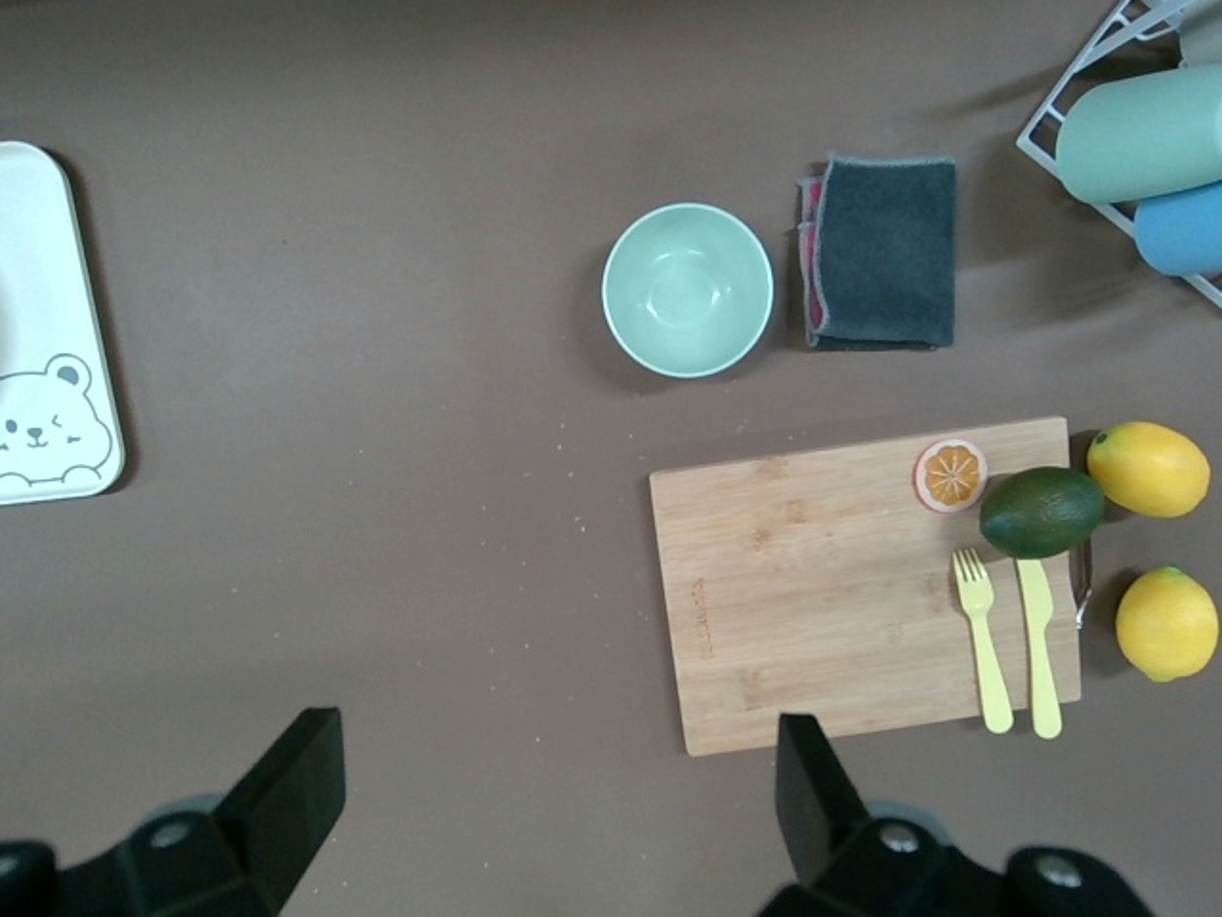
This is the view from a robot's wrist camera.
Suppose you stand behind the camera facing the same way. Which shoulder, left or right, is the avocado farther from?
left
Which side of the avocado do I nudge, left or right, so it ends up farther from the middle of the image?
left
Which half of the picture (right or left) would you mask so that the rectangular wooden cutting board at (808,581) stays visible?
left
